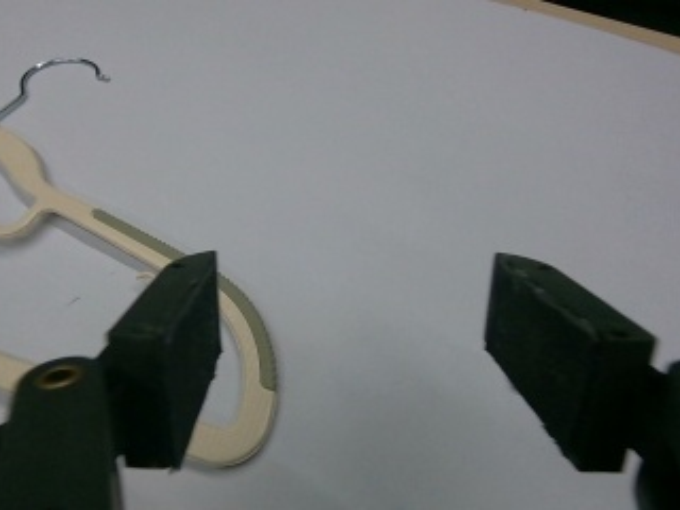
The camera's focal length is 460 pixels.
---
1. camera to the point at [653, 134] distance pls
Roughly 28.6 centimetres from the viewpoint.
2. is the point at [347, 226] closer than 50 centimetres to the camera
yes
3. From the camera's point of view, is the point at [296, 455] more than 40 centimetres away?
no
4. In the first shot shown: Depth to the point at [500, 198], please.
Estimated at 24.2 centimetres.
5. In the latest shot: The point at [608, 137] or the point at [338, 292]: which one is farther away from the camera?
It would be the point at [608, 137].
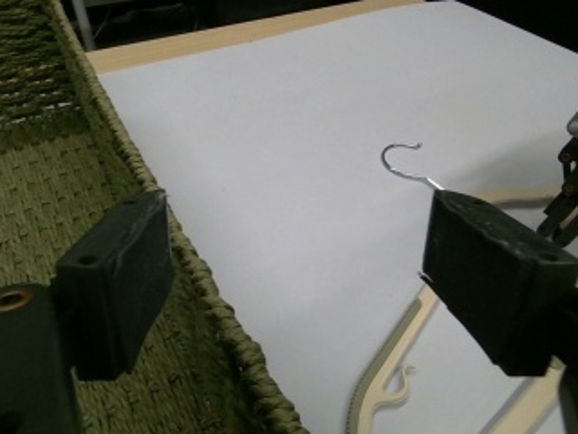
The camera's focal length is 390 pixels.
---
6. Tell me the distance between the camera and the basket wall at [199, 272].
Close to 12.4 centimetres.
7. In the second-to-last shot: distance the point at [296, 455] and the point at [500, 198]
That's roughly 16.2 centimetres.
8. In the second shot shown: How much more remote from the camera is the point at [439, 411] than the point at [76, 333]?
It's 14.9 centimetres farther away.
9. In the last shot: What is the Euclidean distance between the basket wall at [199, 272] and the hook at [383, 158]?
They're about 27.8 centimetres apart.
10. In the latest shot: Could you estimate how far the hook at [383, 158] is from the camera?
Depth: 36.6 centimetres.
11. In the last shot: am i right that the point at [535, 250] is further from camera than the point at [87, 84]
no
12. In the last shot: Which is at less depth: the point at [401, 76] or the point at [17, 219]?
The point at [17, 219], by the look of it.
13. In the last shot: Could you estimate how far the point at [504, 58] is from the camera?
Somewhere near 52.9 centimetres.
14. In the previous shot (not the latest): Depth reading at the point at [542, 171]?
It's about 25.8 centimetres away.
